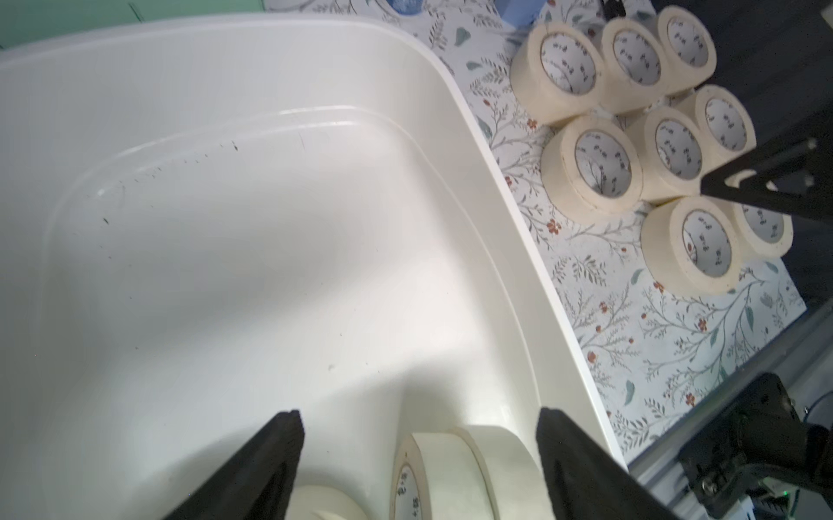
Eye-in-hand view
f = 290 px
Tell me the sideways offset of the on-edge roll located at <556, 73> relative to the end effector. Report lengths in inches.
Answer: Right 7.1 inches.
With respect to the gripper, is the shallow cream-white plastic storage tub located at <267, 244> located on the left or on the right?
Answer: Left.
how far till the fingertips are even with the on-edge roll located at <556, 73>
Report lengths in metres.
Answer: 0.372 metres.
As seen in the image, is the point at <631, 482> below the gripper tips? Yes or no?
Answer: Yes.
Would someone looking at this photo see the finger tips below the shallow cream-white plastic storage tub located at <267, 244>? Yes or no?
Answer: Yes.
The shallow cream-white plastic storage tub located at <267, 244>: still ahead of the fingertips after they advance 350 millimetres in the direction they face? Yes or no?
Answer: No.
